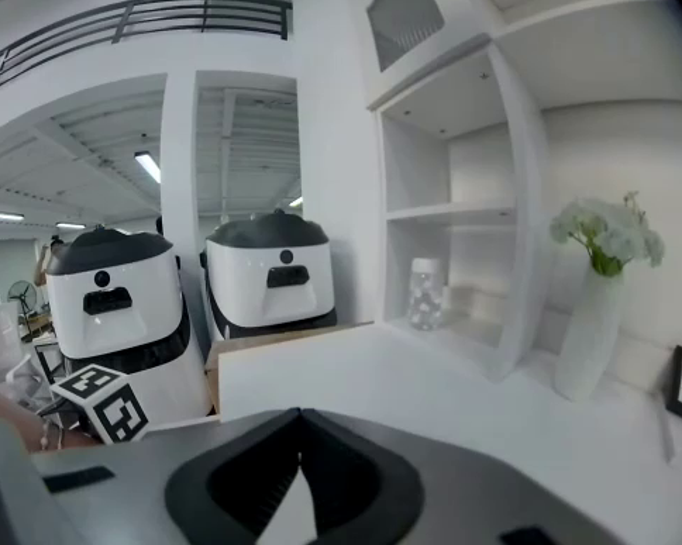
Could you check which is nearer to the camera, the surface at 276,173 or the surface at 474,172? the surface at 474,172
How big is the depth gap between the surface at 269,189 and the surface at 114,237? 4.390 meters
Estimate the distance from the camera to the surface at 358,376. 0.293 meters
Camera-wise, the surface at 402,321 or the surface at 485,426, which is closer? the surface at 485,426
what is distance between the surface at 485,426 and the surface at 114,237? 0.999 meters
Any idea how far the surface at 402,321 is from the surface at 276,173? 4.426 meters
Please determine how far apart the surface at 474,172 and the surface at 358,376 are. 0.562 meters
